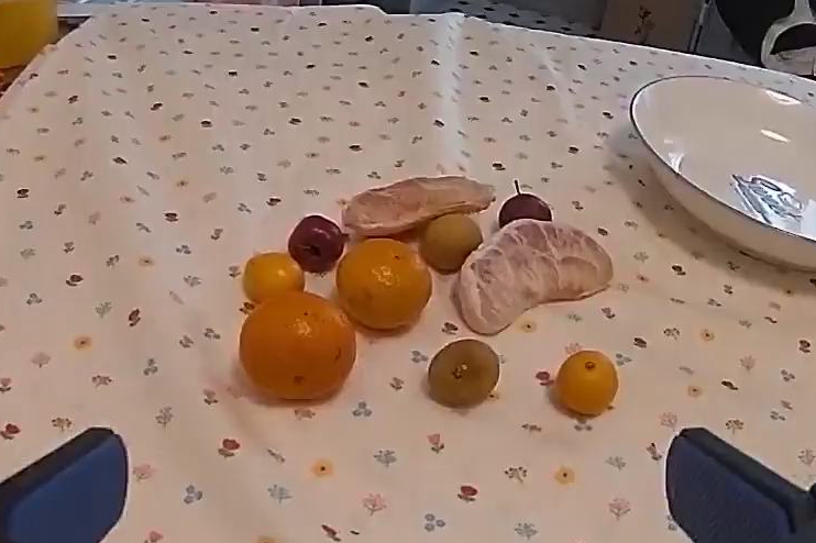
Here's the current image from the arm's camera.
Considering only width, is the brown-green round fruit at (466, 372) too wide to pass between fingers opened to 0.5 inches? (yes/no)
yes

Seen from the camera, does the brown-green round fruit at (466, 372) have to move closer or farther to get over to the yellow tape roll?
farther

Depth check: is the brown-green round fruit at (466, 372) closer to or farther from the camera than the white plate at (767, 168) is? Answer closer or farther.
closer

